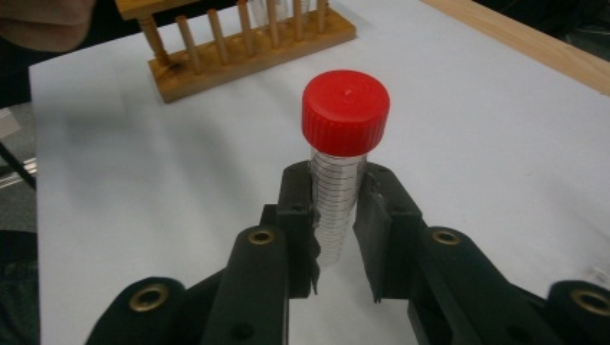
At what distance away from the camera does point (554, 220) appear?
225 mm

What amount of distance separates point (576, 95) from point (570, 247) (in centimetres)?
17.8

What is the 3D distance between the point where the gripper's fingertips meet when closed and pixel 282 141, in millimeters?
180

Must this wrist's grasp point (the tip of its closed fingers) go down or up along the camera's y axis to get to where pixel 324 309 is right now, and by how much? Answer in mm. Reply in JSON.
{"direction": "down", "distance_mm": 80}

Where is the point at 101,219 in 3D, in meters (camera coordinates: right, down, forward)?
(-0.159, 0.037, 0.244)

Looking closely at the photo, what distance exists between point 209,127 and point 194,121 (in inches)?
0.72

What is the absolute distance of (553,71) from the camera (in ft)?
1.081

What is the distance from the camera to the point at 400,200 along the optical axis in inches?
3.06

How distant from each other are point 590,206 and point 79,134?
0.444m

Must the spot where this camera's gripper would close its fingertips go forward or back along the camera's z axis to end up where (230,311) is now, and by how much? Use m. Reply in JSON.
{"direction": "back", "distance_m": 0.063}

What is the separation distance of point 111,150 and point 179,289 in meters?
0.285

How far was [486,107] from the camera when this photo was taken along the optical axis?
0.301 meters

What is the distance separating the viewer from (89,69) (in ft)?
1.234

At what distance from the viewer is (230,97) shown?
0.330m

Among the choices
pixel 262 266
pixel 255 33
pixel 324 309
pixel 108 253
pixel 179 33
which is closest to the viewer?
pixel 262 266

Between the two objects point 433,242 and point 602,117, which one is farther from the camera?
point 602,117

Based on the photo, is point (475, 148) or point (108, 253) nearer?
point (108, 253)

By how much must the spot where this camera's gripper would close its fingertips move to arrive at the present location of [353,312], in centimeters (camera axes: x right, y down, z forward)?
(2.1, 8.1, 8.1)

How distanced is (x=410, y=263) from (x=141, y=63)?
0.406 metres

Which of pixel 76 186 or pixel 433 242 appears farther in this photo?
pixel 76 186

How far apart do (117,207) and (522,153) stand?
34.0 cm

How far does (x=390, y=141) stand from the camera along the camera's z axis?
28.0 cm

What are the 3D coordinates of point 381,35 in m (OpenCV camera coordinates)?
(0.097, -0.172, 0.390)

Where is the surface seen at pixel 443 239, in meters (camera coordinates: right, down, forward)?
(0.031, 0.015, 0.071)

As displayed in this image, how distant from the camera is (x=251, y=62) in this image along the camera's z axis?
343 millimetres

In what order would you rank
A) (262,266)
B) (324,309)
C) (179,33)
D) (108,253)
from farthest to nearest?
(179,33) > (108,253) > (324,309) > (262,266)

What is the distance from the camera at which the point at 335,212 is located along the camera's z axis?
95 mm
